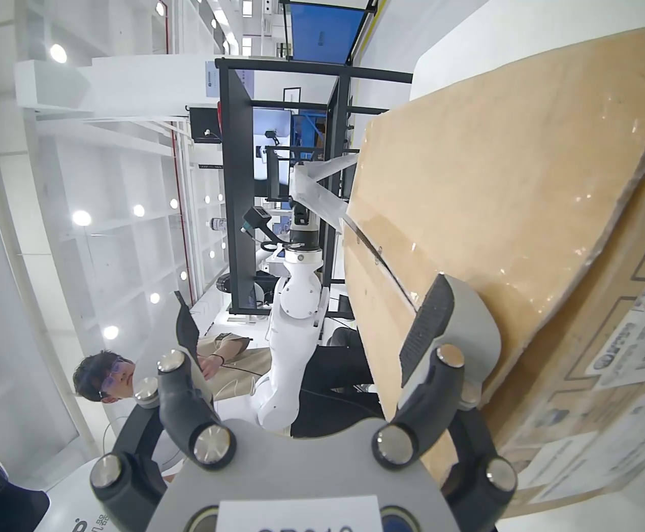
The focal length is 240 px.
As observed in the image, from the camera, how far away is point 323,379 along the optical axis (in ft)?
2.851

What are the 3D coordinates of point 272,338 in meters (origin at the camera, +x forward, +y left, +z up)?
(0.507, 0.103, -0.152)

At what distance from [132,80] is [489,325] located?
175.04 inches

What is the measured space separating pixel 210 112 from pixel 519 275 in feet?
12.604

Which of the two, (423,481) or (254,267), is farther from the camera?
(254,267)

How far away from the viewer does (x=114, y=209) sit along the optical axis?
3917 millimetres

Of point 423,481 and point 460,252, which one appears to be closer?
point 423,481

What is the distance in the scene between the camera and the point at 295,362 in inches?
20.33

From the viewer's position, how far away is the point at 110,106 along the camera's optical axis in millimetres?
3015

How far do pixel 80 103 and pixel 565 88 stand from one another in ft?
16.050

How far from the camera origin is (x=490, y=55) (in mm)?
303

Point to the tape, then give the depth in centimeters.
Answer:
(323, 197), 41.0 centimeters

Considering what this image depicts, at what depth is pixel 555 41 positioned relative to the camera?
0.689ft

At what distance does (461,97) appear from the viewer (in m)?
0.119

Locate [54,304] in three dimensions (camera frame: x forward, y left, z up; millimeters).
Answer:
(3101, 3662, -532)

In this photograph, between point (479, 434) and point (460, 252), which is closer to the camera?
point (479, 434)

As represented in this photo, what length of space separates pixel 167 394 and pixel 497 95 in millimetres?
159

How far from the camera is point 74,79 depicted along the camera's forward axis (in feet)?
9.231
